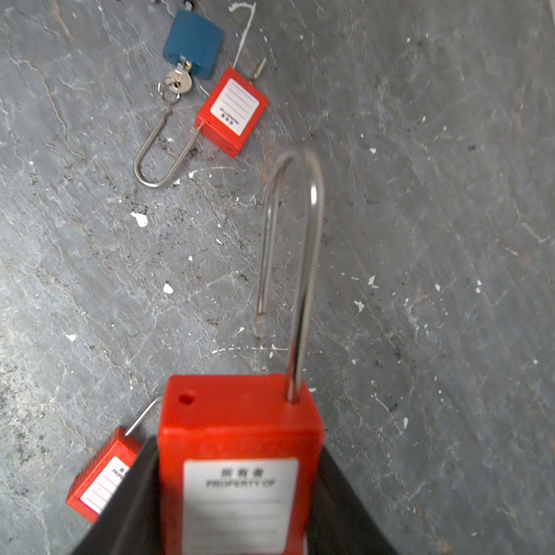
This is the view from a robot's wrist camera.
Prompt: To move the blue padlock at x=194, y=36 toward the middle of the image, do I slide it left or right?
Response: right

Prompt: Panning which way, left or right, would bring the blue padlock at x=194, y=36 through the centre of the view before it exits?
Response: left

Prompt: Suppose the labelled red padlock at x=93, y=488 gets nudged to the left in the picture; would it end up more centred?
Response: no

